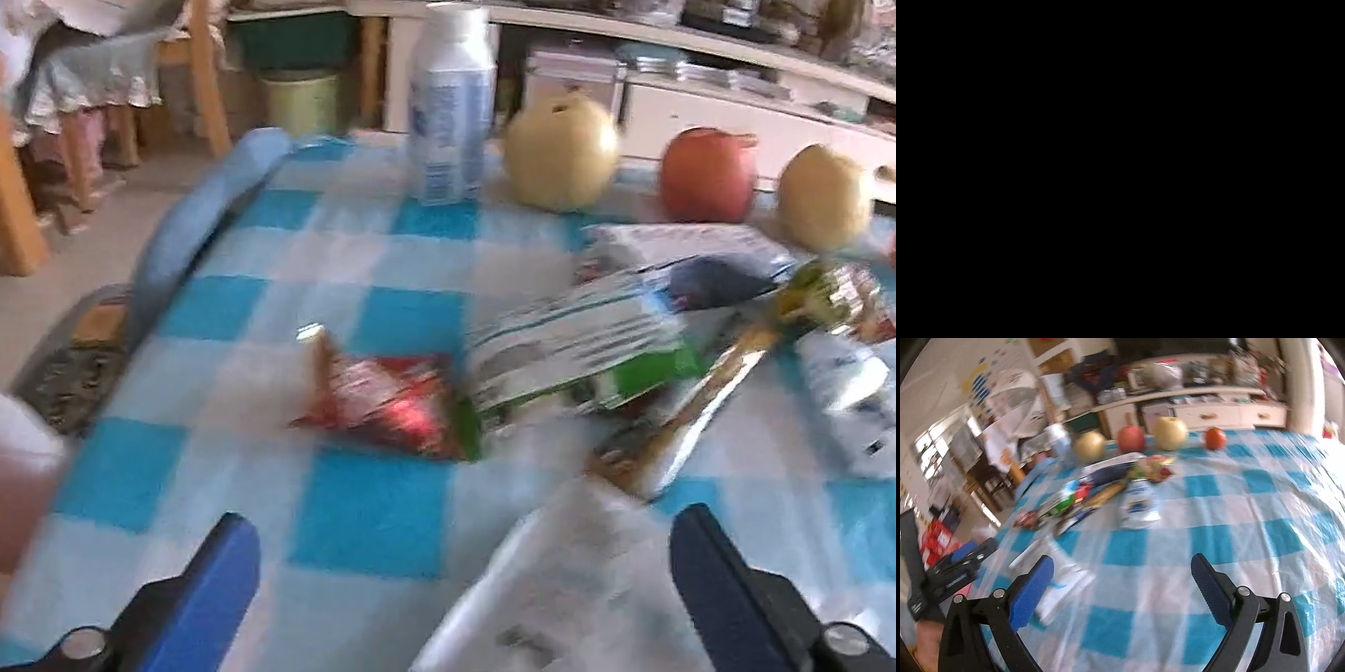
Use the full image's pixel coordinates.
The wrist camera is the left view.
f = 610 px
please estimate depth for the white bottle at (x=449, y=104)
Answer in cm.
about 35.5 cm
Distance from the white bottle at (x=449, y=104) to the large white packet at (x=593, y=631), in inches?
about 12.2 in
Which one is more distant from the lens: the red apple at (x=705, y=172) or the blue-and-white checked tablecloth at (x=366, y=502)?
the red apple
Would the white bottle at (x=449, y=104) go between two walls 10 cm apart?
yes
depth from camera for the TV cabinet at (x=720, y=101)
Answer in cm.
about 126.4 cm
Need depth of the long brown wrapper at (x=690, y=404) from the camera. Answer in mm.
about 246 mm
